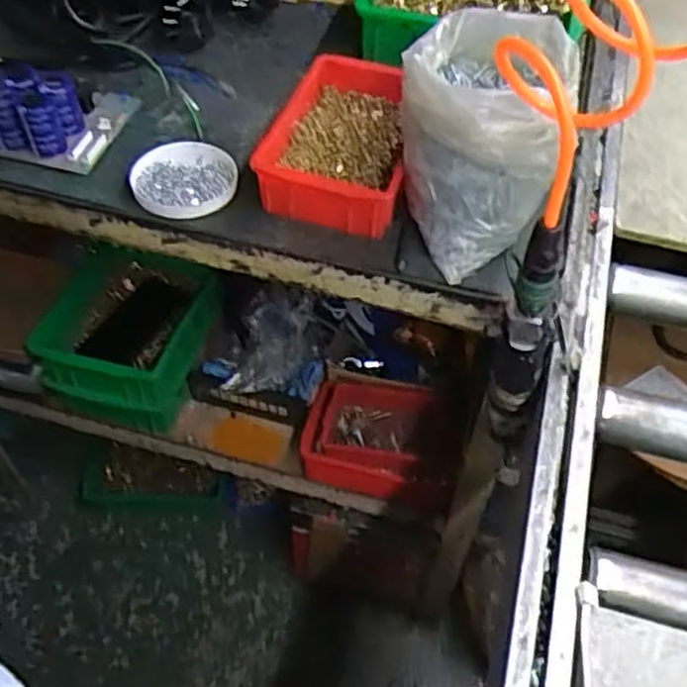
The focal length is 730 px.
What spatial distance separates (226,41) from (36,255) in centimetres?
42.8

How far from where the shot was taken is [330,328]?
1035 millimetres

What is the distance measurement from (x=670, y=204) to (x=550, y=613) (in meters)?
0.458

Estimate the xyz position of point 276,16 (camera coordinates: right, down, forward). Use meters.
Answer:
(-0.080, -0.390, 0.875)

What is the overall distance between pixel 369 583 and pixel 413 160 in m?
0.756

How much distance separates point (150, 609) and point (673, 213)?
40.25 inches

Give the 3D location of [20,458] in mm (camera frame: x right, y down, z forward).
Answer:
(-600, 214, 1362)

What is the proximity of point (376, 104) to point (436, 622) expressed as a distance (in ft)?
2.751

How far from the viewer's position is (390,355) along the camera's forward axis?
1027mm

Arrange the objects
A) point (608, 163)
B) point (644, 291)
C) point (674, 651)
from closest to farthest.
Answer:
1. point (674, 651)
2. point (644, 291)
3. point (608, 163)

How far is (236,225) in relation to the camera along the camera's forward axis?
0.688m

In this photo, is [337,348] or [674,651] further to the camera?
[337,348]

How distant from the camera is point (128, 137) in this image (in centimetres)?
75.2

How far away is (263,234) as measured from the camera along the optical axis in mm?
680

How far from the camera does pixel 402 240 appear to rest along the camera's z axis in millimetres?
692

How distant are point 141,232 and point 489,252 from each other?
325 millimetres

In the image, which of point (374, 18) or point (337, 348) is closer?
point (374, 18)

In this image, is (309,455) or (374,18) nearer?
(374,18)

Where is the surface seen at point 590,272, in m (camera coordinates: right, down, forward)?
(0.233, -0.067, 0.691)

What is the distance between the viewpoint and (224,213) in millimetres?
691

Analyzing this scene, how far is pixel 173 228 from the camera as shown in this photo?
26.83 inches

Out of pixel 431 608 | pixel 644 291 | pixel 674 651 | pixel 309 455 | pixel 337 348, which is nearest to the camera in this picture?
pixel 674 651

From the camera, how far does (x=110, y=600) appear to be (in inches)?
50.21
